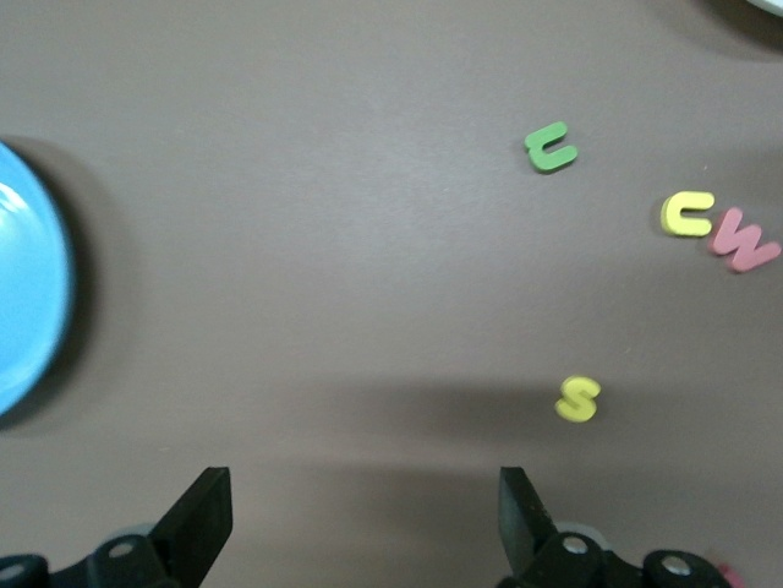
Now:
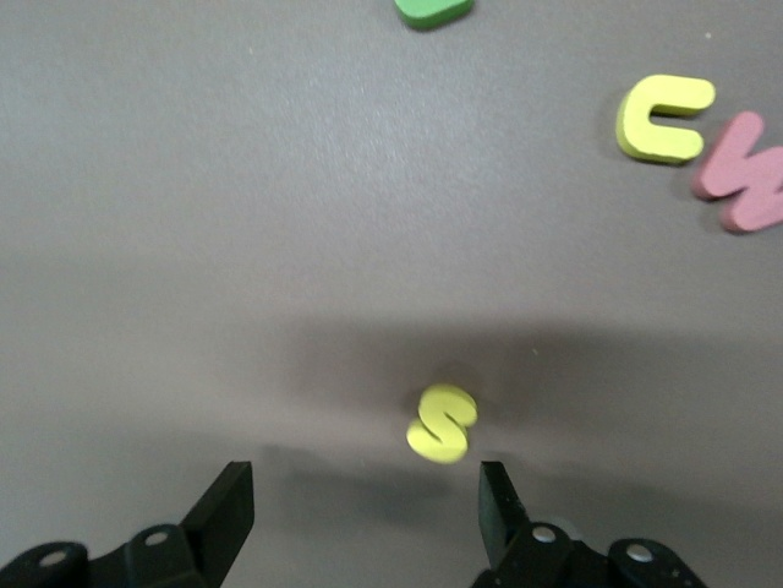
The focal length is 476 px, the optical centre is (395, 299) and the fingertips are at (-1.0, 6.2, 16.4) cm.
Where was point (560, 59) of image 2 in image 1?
[625, 185]
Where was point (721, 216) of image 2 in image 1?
[726, 264]
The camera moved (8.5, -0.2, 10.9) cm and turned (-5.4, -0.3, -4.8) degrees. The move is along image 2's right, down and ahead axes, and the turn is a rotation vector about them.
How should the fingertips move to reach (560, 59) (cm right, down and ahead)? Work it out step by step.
Same point in image 1: (625, 185)
Lens distortion: small
With the camera's turn undone = (625, 185) rotated by (5.4, 0.3, 4.8) degrees = (645, 157)
Parallax in y = 157 - 59 = 98 px
Pixels from centre = 157 - 299 = -142 px
Depth = (focal length * move down - pixels from centre * move ahead) / parallax = (476 * (-0.2) - (-142) * 10.9) / 98 = (-95.2 - (-1547.8)) / 98 = 1452.6 / 98 = 14.8 cm
Right of the camera = (x - centre x) * depth / focal length = (560 - 395) * 14.8 / 476 = 5.1 cm
Down from the camera = (y - centre y) * depth / focal length = (59 - 299) * 14.8 / 476 = -7.5 cm
From the fingertips = (right, down, depth) - fingertips = (5.1, -7.5, 14.8) - (-1.0, 6.2, 16.4) = (6.1, -13.7, -1.6) cm
Would closing now pinch that exact spot? no
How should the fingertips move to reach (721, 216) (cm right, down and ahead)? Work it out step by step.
Same point in image 1: (726, 264)
Lens distortion: small
With the camera's turn undone = (726, 264) rotated by (5.4, 0.3, 4.8) degrees = (736, 247)
Parallax in y = 247 - 216 = 31 px
Pixels from centre = 247 - 299 = -52 px
Depth = (focal length * move down - pixels from centre * move ahead) / parallax = (476 * (-0.2) - (-52) * 10.9) / 31 = (-95.2 - (-566.8)) / 31 = 471.6 / 31 = 15.2 cm
Right of the camera = (x - centre x) * depth / focal length = (721 - 395) * 15.2 / 476 = 10.4 cm
Down from the camera = (y - centre y) * depth / focal length = (216 - 299) * 15.2 / 476 = -2.7 cm
From the fingertips = (right, down, depth) - fingertips = (10.4, -2.7, 15.2) - (-1.0, 6.2, 16.4) = (11.4, -8.9, -1.2) cm
Would closing now pinch that exact spot? no
